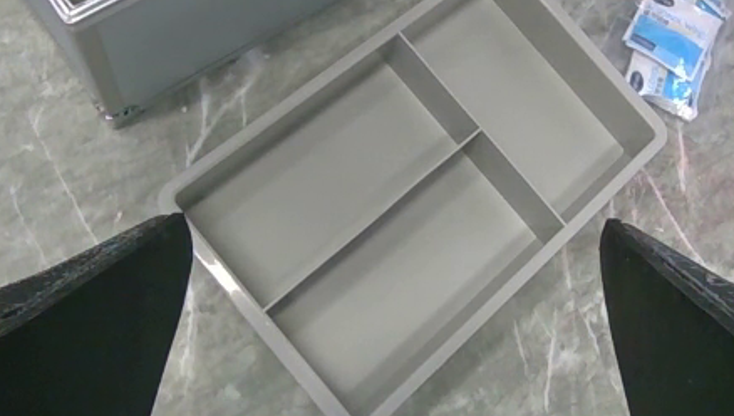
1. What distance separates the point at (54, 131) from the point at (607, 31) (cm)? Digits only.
31.9
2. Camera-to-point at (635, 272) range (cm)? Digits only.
12.4
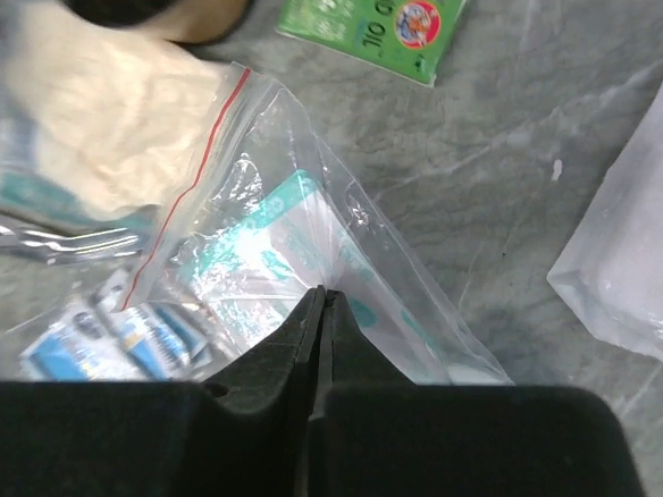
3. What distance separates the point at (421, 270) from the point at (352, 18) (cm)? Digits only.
10.1
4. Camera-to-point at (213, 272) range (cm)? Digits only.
17.0
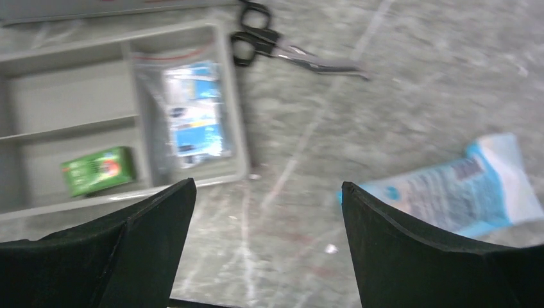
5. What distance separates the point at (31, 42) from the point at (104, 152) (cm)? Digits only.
13.9
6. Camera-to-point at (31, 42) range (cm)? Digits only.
27.5
